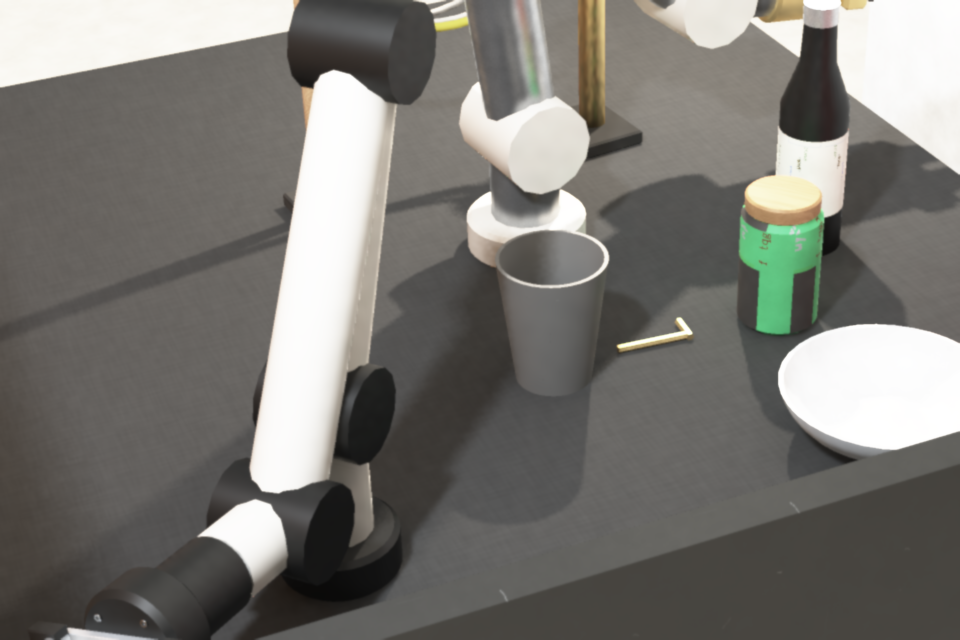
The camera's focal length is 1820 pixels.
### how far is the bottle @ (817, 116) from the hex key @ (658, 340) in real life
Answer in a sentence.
The hex key @ (658, 340) and the bottle @ (817, 116) sit about 0.24 metres from each other.

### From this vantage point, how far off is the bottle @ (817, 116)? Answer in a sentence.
The bottle @ (817, 116) has a depth from the camera of 1.55 metres.

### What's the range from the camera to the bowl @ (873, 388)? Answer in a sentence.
In this image, the depth of the bowl @ (873, 388) is roughly 1.44 metres.

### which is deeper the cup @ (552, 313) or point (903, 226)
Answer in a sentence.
As for the cup @ (552, 313) and point (903, 226), the farther away is point (903, 226).

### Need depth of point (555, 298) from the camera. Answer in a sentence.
Point (555, 298) appears at a camera distance of 1.39 metres.

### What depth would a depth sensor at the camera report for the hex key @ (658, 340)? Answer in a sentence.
From where the picture was taken, the hex key @ (658, 340) is about 1.51 metres away.

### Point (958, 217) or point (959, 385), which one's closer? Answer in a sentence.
Between point (959, 385) and point (958, 217), the one more in the foreground is point (959, 385).

